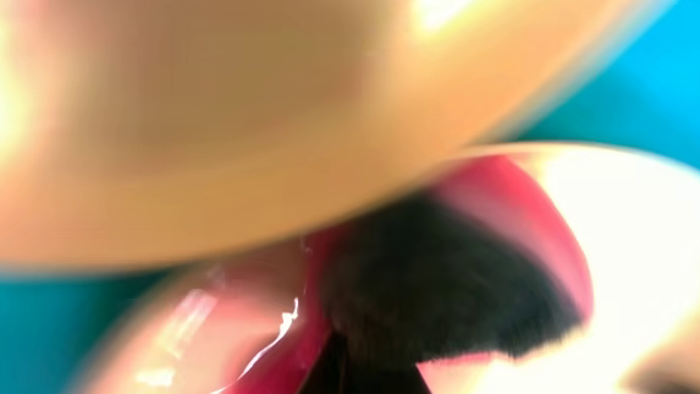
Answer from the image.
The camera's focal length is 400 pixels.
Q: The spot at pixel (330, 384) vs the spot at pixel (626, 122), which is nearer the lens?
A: The spot at pixel (330, 384).
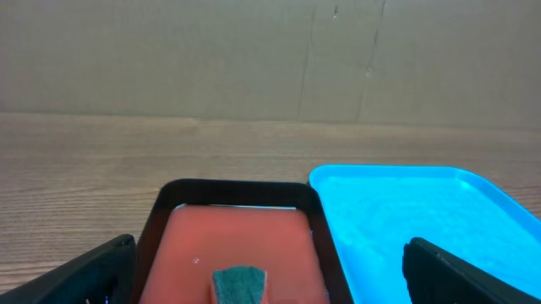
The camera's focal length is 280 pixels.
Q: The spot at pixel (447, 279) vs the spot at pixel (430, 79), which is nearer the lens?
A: The spot at pixel (447, 279).
